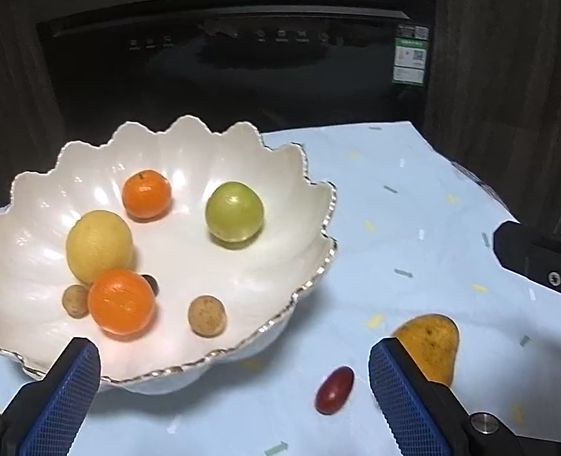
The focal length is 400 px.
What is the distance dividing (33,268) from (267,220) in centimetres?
20.3

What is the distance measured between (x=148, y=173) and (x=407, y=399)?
1.020 ft

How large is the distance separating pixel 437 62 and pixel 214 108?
0.330 m

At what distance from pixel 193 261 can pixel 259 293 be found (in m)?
0.067

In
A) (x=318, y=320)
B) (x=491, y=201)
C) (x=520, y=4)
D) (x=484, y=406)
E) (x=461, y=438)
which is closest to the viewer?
(x=461, y=438)

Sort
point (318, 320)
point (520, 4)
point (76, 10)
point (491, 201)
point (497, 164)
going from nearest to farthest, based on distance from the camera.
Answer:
point (318, 320) < point (491, 201) < point (520, 4) < point (76, 10) < point (497, 164)

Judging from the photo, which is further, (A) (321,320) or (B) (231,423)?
(A) (321,320)

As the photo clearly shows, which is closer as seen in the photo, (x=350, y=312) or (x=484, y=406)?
(x=484, y=406)

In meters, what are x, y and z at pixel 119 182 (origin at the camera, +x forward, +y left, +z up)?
(0.362, 0.154, 0.045)

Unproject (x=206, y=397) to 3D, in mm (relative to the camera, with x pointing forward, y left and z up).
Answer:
(232, 45, -107)

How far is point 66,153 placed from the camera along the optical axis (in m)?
0.341

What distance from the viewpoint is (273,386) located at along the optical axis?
0.239 meters

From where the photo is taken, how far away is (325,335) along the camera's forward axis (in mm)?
267

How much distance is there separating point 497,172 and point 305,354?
19.43 inches

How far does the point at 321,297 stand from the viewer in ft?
0.963

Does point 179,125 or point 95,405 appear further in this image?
point 179,125

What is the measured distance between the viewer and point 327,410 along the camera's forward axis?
0.220m

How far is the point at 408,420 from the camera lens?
0.085 meters

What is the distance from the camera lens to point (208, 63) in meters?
0.526

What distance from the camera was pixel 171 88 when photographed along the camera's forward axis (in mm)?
556

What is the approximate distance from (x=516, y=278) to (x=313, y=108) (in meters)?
0.370

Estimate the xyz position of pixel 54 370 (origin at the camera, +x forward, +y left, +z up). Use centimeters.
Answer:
(8.4, 5.6, -3.6)

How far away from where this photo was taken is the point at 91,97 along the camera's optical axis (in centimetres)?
57.1
